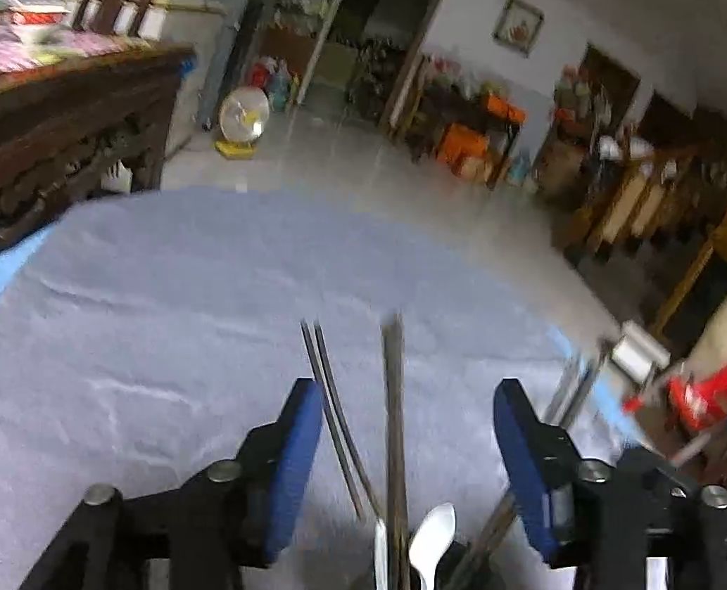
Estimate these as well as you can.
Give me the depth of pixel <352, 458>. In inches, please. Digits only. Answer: 14.0
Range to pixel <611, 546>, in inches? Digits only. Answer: 2.2
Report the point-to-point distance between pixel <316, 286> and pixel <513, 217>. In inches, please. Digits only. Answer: 130.7
